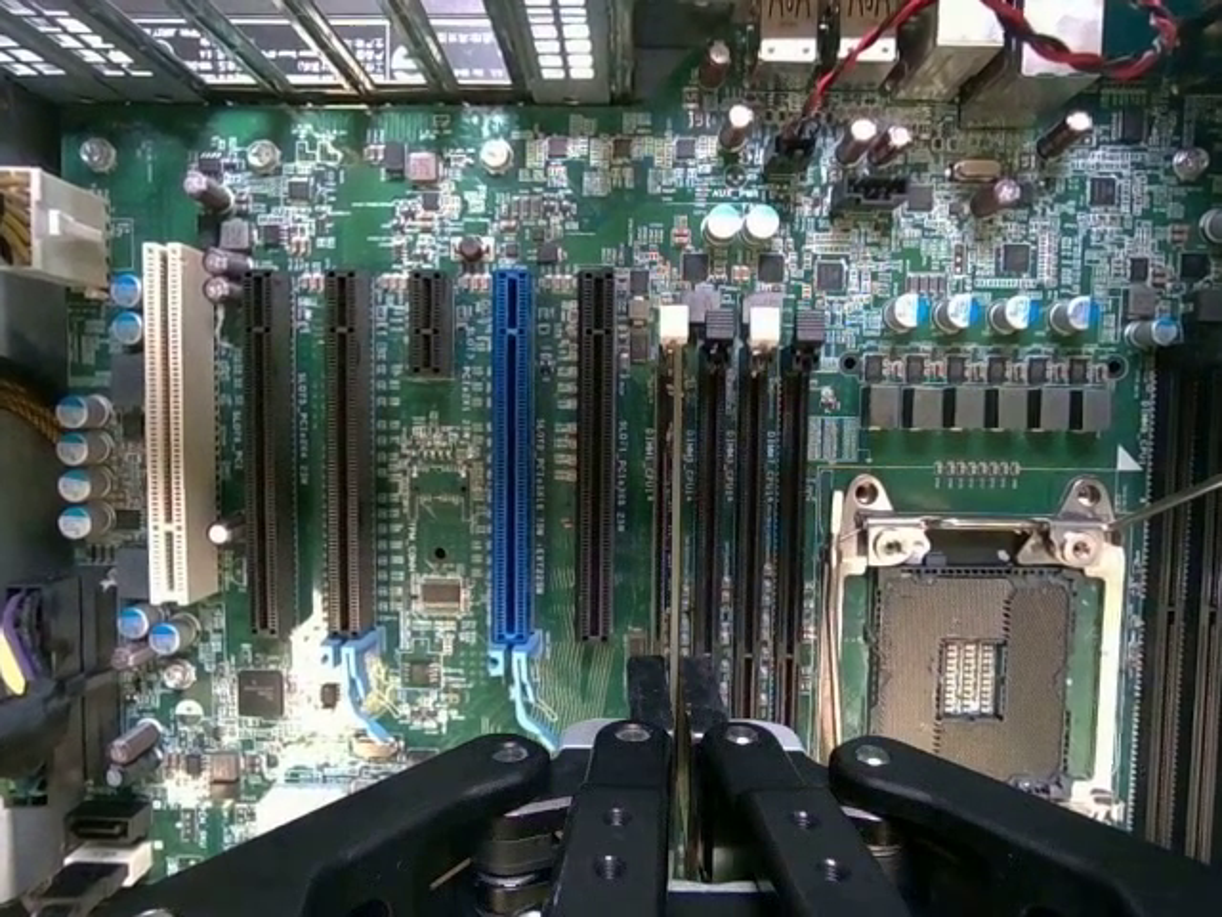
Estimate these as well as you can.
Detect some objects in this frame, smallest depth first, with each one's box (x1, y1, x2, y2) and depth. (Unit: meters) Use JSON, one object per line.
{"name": "white plastic connector", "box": [0, 166, 111, 290], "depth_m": 0.166}
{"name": "white plastic connector", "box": [748, 306, 781, 352], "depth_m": 0.170}
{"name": "white plastic connector", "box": [659, 304, 689, 350], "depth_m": 0.171}
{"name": "white plastic connector", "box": [143, 243, 220, 604], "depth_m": 0.173}
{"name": "green motherboard", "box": [63, 71, 1220, 875], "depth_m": 0.178}
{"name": "white plastic connector", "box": [65, 841, 153, 886], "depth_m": 0.190}
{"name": "white plastic connector", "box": [254, 783, 346, 835], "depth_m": 0.194}

